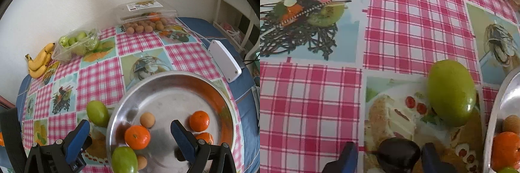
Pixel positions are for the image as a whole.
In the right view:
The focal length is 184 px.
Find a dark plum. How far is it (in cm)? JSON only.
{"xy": [399, 157], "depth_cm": 11.5}
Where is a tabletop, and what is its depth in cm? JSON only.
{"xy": [288, 102], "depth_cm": 12.4}
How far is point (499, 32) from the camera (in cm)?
21.3
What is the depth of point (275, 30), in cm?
13.4
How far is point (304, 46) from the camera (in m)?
0.138
